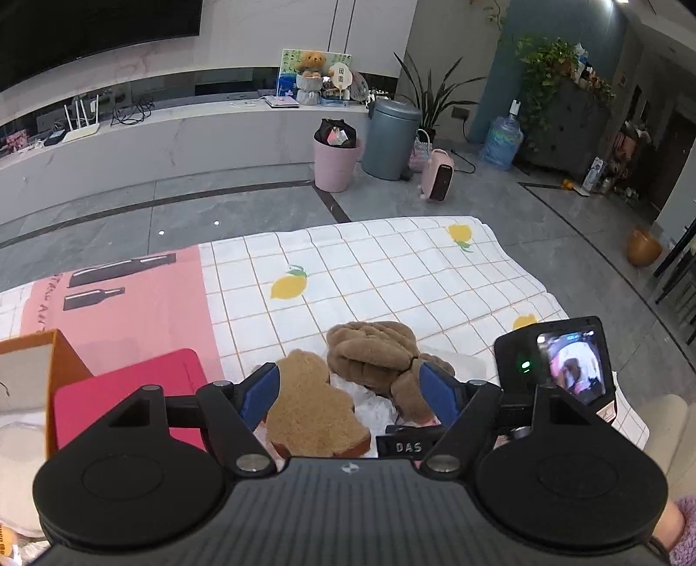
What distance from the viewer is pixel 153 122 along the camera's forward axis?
3.555 ft

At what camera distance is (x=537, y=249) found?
1.40 meters

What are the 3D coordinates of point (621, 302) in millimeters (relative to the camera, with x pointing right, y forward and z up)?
(1413, 1244, -67)

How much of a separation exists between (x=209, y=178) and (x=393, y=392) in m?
1.40

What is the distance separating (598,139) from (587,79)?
28.79 inches

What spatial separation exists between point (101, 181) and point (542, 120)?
2.85m

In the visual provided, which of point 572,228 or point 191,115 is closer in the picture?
point 191,115

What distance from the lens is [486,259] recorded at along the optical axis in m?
0.52

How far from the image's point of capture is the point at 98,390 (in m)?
0.15

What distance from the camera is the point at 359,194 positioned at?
1.42 meters

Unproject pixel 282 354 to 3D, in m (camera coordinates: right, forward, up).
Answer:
(-0.071, 0.331, -0.068)

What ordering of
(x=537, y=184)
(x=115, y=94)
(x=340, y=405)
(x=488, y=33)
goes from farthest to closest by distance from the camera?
(x=537, y=184), (x=488, y=33), (x=115, y=94), (x=340, y=405)

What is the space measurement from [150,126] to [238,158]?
46.2 centimetres

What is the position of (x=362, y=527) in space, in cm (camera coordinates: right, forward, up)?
(0.2, 4.4, -4.0)

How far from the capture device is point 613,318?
1.14 m

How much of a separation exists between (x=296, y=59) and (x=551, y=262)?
161.5cm

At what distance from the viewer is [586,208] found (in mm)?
2097

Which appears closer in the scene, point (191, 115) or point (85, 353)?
point (85, 353)

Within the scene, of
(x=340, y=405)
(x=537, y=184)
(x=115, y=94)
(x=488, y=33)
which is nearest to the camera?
(x=340, y=405)

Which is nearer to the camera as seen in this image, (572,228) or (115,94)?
(115,94)

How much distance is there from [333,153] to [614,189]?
146.75 inches

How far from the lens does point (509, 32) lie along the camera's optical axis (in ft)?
4.97

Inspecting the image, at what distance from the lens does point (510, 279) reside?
49.6 centimetres
